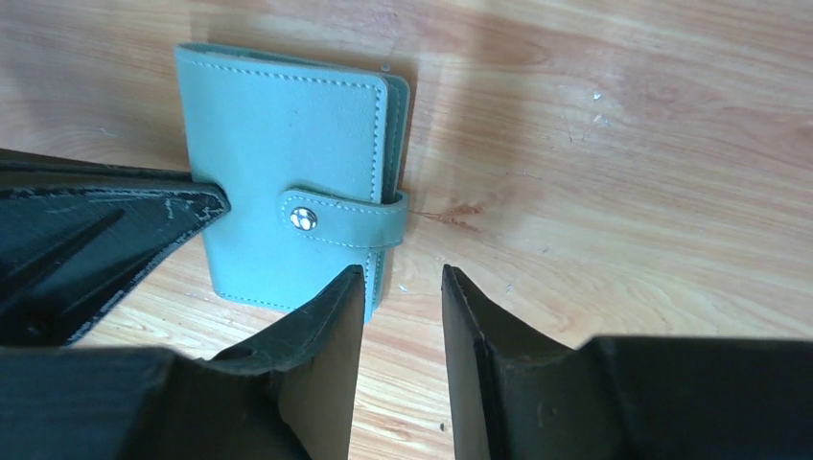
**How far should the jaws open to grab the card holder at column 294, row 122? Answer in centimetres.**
Around 8.2 centimetres, I'd say.

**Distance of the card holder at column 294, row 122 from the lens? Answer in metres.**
It's 0.136 metres away.

